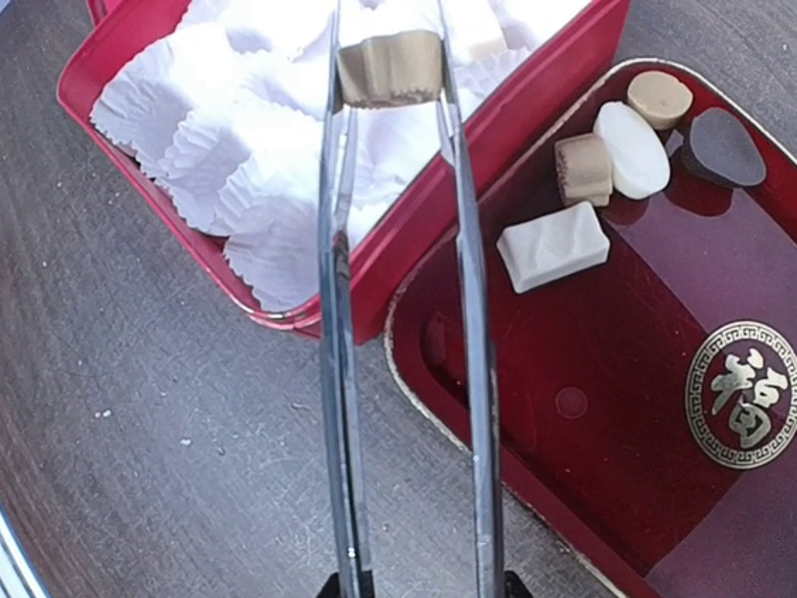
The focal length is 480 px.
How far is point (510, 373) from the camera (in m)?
0.17
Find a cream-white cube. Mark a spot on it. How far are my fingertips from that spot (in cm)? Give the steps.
Where the fingertips would meet: pixel (424, 592), depth: about 9.2 cm
Cream-white cube: pixel (561, 243), depth: about 15.3 cm
Forward = object depth - fingertip depth = 15.3 - 9.2 = 6.1 cm
Right of the fingertips: about 4.7 cm
Down from the fingertips: about -8.5 cm
Straight-line distance = sqrt(forward^2 + right^2 + down^2) = sqrt(6.1^2 + 4.7^2 + (-8.5)^2) = 11.5 cm
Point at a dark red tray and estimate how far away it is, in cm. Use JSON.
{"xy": [738, 559], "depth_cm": 14.3}
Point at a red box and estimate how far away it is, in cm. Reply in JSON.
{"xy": [565, 67], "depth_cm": 13.4}
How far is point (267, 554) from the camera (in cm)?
17.5
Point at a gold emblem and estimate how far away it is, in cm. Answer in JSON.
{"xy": [744, 382], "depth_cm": 15.0}
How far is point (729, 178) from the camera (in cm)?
14.2
